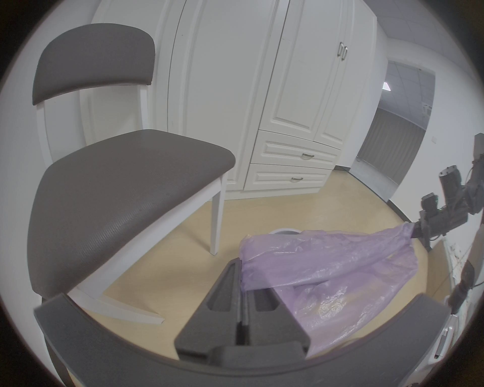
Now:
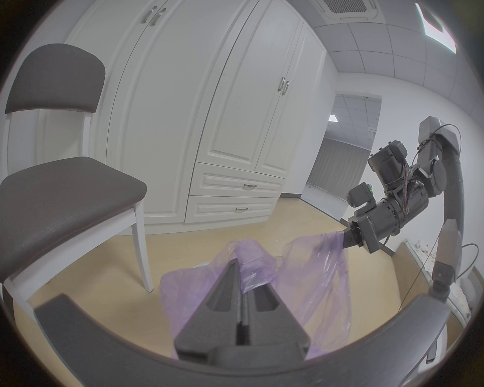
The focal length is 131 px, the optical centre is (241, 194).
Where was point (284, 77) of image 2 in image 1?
[342, 42]
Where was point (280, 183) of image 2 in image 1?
[336, 154]
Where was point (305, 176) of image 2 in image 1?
[356, 149]
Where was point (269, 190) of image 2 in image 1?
[324, 161]
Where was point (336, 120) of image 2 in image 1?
[389, 89]
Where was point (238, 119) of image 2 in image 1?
[300, 85]
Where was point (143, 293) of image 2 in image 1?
[208, 257]
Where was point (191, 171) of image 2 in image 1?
[253, 139]
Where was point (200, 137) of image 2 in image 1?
[263, 104]
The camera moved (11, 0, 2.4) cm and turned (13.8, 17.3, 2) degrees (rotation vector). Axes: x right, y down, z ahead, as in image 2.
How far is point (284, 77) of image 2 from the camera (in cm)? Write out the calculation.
Same point in image 1: (342, 42)
Lens distortion: too large to triangulate
Depth ≈ 63.3 cm
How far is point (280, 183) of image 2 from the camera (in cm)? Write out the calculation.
Same point in image 1: (336, 154)
Lens distortion: too large to triangulate
Depth ≈ 108.0 cm
